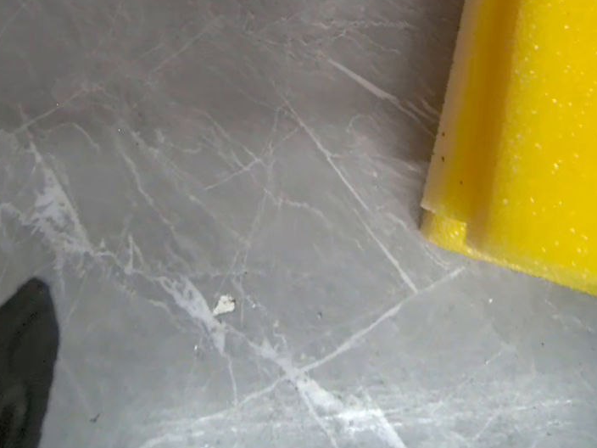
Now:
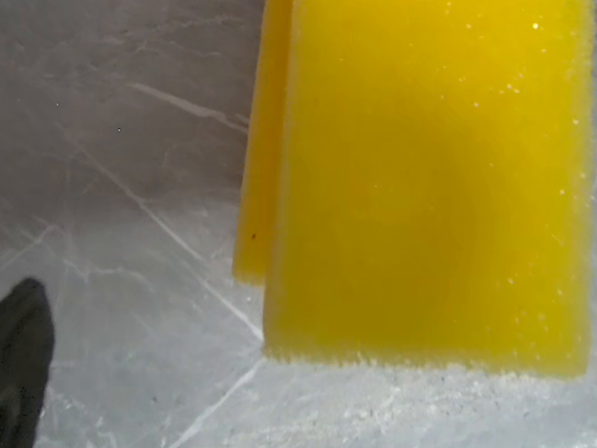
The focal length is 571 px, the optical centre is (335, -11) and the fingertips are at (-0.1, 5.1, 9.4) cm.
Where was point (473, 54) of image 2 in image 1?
out of view
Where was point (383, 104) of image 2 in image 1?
[582, 97]
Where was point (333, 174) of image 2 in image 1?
[545, 140]
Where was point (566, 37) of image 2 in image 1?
out of view
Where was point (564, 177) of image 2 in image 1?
out of view
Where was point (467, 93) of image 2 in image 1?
out of view
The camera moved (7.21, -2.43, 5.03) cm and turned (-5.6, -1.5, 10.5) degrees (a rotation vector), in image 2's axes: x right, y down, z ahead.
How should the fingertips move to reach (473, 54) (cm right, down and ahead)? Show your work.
Same point in image 1: out of view, so can't triangulate
Depth by eye ~ 12.6 cm
Right of the camera = (x - centre x) * depth / focal length = (473 - 335) * 12.6 / 571 = 3.0 cm
Down from the camera = (y - centre y) * depth / focal length = (54 - (-11)) * 12.6 / 571 = 1.4 cm
Offset = (right, down, depth) - fingertips = (3.0, 1.4, 12.6) - (-0.1, 5.1, 9.4) = (3.1, -3.7, 3.2) cm
If I closed now, would that point be between the fingertips? no
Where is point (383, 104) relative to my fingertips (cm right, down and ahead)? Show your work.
Same point in image 1: (582, 97)
Lens distortion: small
Without the rotation = (582, 97) rotated by (5.6, 1.5, -10.5) degrees = (608, -7)
Disparity in x = 608 - 383 = 225 px
Pixels from centre = 608 - 335 = 273 px
Depth = (focal length * move right - pixels from centre * move ahead) / disparity = (571 * 7.21 - 273 * 5.03) / 225 = (4116.91 - 1373.19) / 225 = 2743.72 / 225 = 12.2 cm
Right of the camera ~ 1.0 cm
Down from the camera ~ 2.3 cm
Offset = (right, down, depth) - fingertips = (1.0, 2.3, 12.2) - (-0.1, 5.1, 9.4) = (1.1, -2.8, 2.8) cm
If I closed now, would that point be between the fingertips? no
